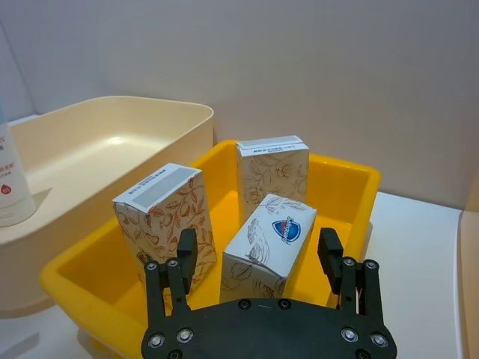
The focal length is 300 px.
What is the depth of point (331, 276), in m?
0.150
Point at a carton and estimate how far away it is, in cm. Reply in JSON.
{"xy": [260, 258], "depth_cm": 14.6}
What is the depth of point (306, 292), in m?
0.243
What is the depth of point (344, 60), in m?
0.329
